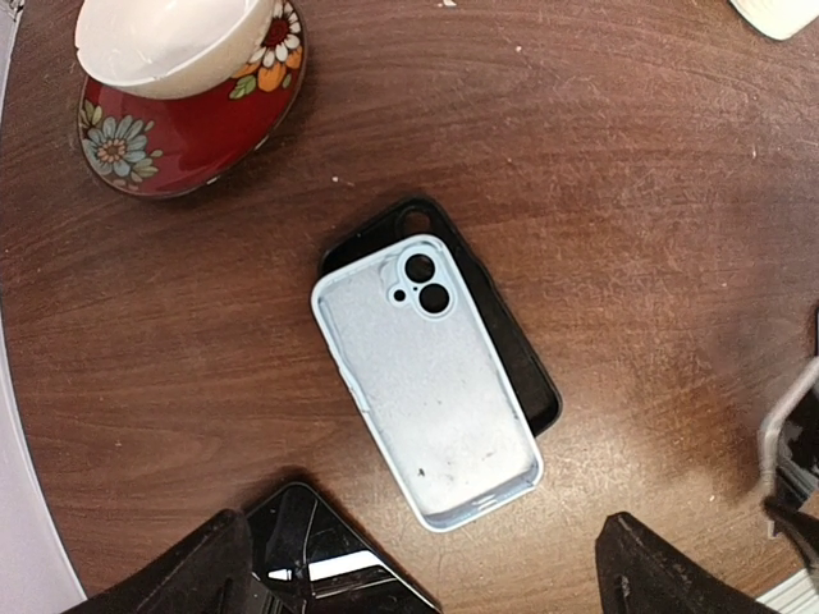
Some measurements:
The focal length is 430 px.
Question: gap between jaw tips and the red floral bowl at (151, 147) in centimeters? Roughly is fine.
Answer: 26

Question: gap between jaw tips and the black case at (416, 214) in centimeters? Roughly is fine.
Answer: 18

Question: gap between jaw tips and the white bowl at (146, 47) in centimeters? Roughly is fine.
Answer: 29

